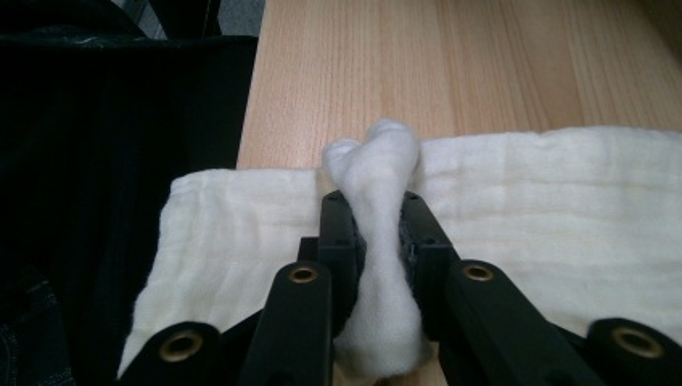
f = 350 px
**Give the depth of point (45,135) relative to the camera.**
Estimated at 0.179 m.

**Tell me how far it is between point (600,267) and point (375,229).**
Best guess: 0.054 m.

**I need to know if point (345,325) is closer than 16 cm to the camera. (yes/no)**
Yes

